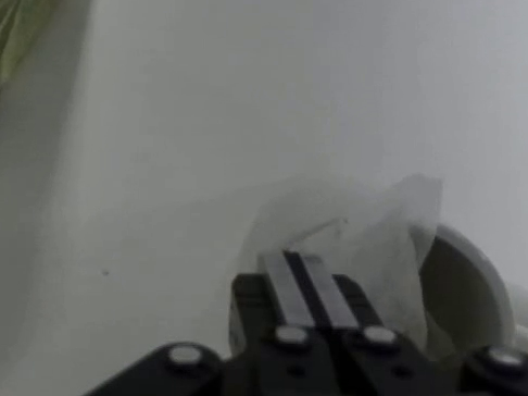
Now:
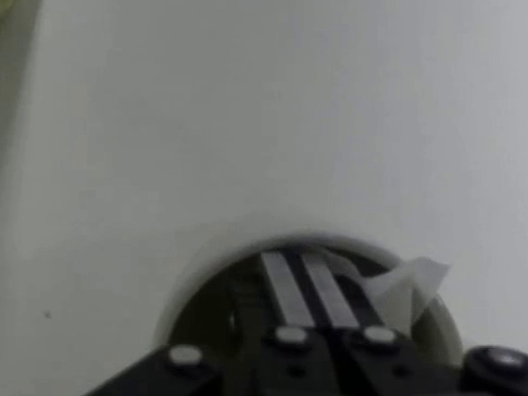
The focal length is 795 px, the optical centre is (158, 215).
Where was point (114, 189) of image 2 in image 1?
[168, 154]
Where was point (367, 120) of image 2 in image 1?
[407, 83]
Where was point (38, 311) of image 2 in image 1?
[98, 270]
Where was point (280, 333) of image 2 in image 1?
on the gripper
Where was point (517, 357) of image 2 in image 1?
on the gripper
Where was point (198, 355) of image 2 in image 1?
on the gripper
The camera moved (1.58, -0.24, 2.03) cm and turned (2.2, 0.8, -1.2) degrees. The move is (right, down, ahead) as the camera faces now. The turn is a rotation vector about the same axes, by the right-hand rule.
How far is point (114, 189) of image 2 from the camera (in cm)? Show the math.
Same point in image 1: (168, 154)
Lens distortion: small
Corrected for the turn = (168, 154) rotated by (-2.2, -0.8, 1.2) degrees = (158, 185)
Shift in x = 158 - 114 = 44 px
Pixels from centre = 158 - 158 = 0 px
Depth = (focal length * move right - pixels from centre * move ahead) / shift = (795 * 1.58 - 0 * 2.03) / 44 = (1256.1 - 0) / 44 = 1256.1 / 44 = 28.5 cm
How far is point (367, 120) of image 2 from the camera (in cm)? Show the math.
Same point in image 1: (407, 83)
Lens distortion: small
Corrected for the turn = (407, 83) rotated by (-2.2, -0.8, 1.2) degrees = (396, 120)
Shift in x = 396 - 367 = 29 px
Pixels from centre = 396 - 158 = 238 px
Depth = (focal length * move right - pixels from centre * move ahead) / shift = (795 * 1.58 - 238 * 2.03) / 29 = (1256.1 - 483.14) / 29 = 772.96 / 29 = 26.7 cm
